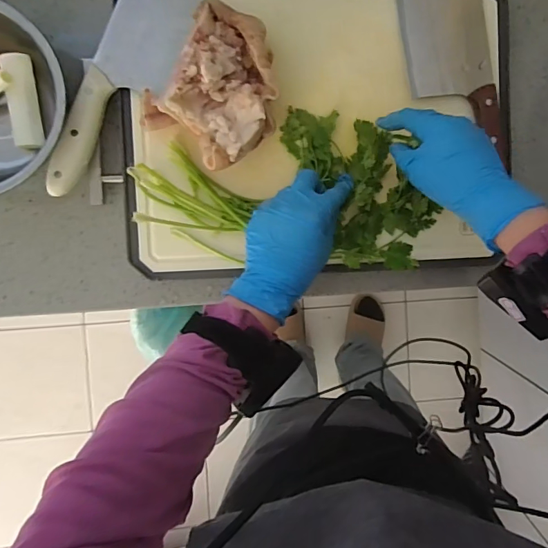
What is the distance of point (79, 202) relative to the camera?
499mm

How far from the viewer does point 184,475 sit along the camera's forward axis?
0.327m

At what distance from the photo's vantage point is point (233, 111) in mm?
410

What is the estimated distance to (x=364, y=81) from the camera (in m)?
0.447

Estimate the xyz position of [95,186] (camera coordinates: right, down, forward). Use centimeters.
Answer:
(-17.7, -9.3, 47.5)

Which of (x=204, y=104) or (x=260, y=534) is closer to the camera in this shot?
(x=260, y=534)

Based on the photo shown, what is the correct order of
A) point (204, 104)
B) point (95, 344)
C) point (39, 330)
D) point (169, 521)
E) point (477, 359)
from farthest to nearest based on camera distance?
point (39, 330) > point (95, 344) > point (477, 359) > point (204, 104) > point (169, 521)

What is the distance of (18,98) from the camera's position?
0.466m

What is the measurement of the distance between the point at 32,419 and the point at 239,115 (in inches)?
59.15

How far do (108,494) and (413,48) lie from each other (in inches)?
18.32

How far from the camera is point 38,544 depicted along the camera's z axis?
0.269m

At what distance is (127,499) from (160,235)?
0.263 metres

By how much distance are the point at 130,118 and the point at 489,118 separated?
0.376m

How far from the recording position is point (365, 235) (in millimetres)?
454

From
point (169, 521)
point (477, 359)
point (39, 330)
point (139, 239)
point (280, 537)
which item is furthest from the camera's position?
point (39, 330)

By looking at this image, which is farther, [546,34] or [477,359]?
[477,359]

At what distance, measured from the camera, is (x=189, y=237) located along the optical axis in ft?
1.546

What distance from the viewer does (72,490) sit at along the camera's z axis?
28.7 centimetres

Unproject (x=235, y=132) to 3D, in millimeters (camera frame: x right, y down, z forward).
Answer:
(-32, -133, 407)

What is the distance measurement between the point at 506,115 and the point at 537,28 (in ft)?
0.383

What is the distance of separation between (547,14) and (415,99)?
0.201 meters

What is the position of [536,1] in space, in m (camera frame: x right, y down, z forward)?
(0.303, -0.316, 0.443)

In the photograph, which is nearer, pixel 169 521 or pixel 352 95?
pixel 169 521
